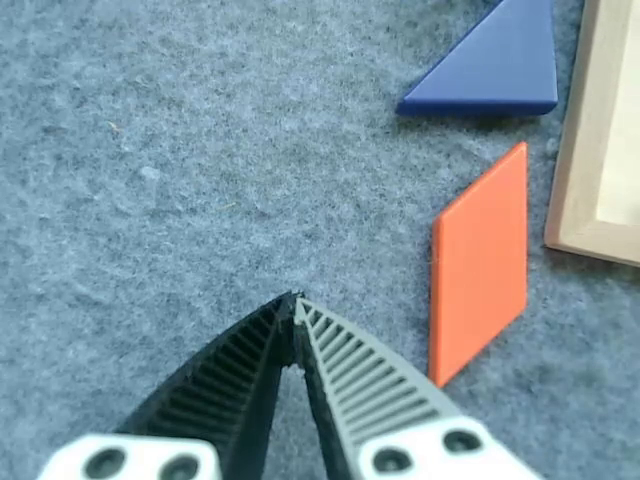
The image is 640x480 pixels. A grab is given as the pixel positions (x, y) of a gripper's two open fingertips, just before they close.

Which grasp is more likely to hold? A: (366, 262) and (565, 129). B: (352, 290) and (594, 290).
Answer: B

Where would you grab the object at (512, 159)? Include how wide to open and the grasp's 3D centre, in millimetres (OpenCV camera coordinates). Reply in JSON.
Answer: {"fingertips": [[384, 222], [565, 299]], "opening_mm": 57, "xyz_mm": [46, 6, 133]}

